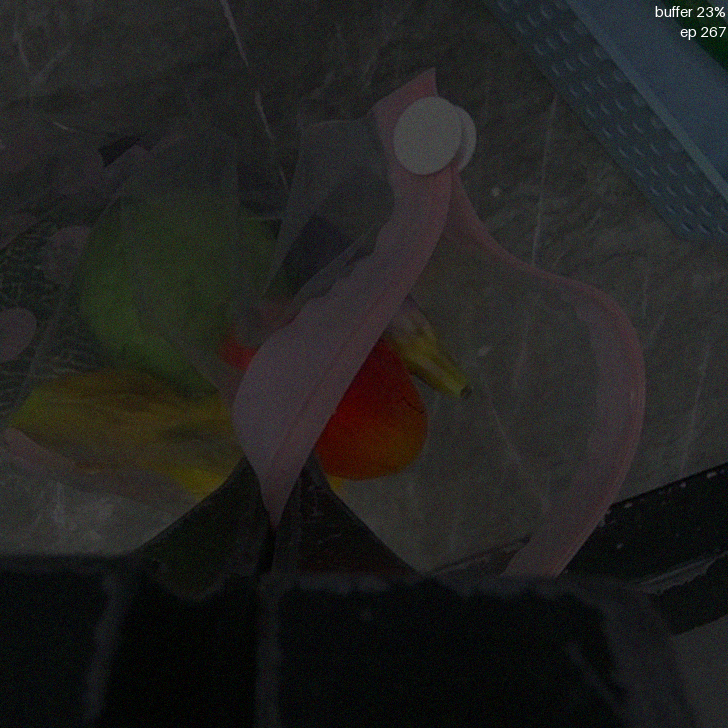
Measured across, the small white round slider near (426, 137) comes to 0.7 inches.
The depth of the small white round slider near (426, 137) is 5.3 inches.
